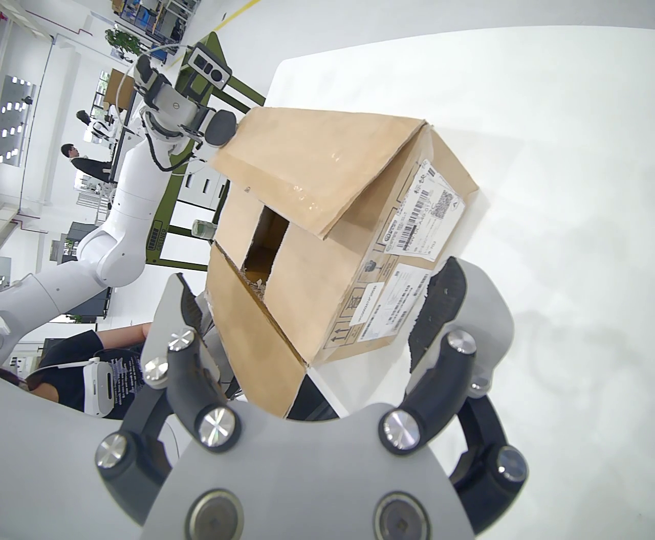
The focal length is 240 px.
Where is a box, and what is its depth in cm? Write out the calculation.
Position in the image: (299, 250)
Endpoints: (334, 359), (347, 113)
Apparent size = sqrt((347 - 334)^2 + (359 - 113)^2) = 246 px
Real size: about 25.0 cm
Depth = focal length * real size / apparent size = 240 * 25.0 / 246 = 24.4 cm
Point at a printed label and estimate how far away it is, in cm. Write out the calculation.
Position in the image: (431, 210)
Endpoints: (406, 255), (445, 181)
Apparent size = sqrt((445 - 406)^2 + (255 - 181)^2) = 84 px
Real size: about 8.0 cm
Depth = focal length * real size / apparent size = 240 * 8.0 / 84 = 22.9 cm
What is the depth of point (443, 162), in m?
0.211
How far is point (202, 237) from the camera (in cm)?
109.0
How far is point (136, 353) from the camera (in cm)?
81.3
